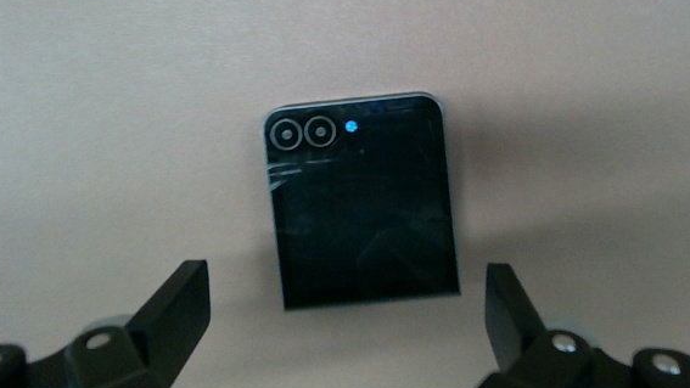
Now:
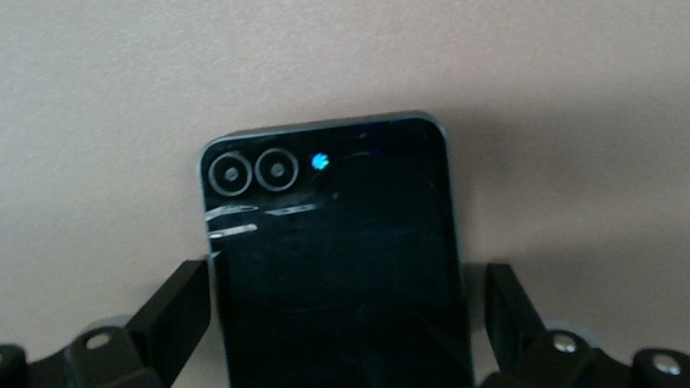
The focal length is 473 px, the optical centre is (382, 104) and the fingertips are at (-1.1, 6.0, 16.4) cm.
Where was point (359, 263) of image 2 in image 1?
[379, 201]
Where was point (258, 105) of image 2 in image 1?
[302, 86]
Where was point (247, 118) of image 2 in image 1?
[295, 96]
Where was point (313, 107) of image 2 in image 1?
[344, 88]
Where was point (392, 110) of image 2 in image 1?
[403, 91]
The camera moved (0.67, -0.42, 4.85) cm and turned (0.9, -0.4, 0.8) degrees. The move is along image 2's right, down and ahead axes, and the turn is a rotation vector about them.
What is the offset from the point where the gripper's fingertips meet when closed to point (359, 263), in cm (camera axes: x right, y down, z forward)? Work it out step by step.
In image 1: (379, 201)
Lens distortion: small
Corrected for the turn = (379, 201) rotated by (-0.9, 0.4, -0.8) degrees = (384, 209)
Shift in y = 209 - 263 = -54 px
Pixels from centre = 209 - 104 = 105 px
Depth = (focal length * move down - pixels from centre * move ahead) / shift = (473 * (-0.42) - 105 * 4.85) / (-54) = (-198.66 - 509.25) / (-54) = -707.91 / (-54) = 13.1 cm
Right of the camera = (x - centre x) * depth / focal length = (359 - 382) * 13.1 / 473 = -0.6 cm
Down from the camera = (y - centre y) * depth / focal length = (263 - 104) * 13.1 / 473 = 4.4 cm
From the fingertips = (right, down, depth) - fingertips = (-0.6, 4.4, 13.1) - (-1.1, 6.0, 16.4) = (0.5, -1.6, -3.3) cm
Between the fingers? no
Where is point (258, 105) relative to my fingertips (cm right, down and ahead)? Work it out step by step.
In image 1: (302, 86)
Lens distortion: small
Corrected for the turn = (302, 86) rotated by (-0.9, 0.4, -0.8) degrees = (305, 95)
Shift in x = 305 - 258 = 47 px
Pixels from centre = 305 - 382 = -77 px
Depth = (focal length * move right - pixels from centre * move ahead) / shift = (473 * 0.67 - (-77) * 4.85) / 47 = (316.91 - (-373.45)) / 47 = 690.36 / 47 = 14.7 cm
Right of the camera = (x - centre x) * depth / focal length = (258 - 382) * 14.7 / 473 = -3.9 cm
Down from the camera = (y - centre y) * depth / focal length = (105 - 104) * 14.7 / 473 = 0.0 cm
From the fingertips = (right, down, depth) - fingertips = (-3.9, 0.0, 14.7) - (-1.1, 6.0, 16.4) = (-2.8, -6.0, -1.7) cm
Between the fingers? no
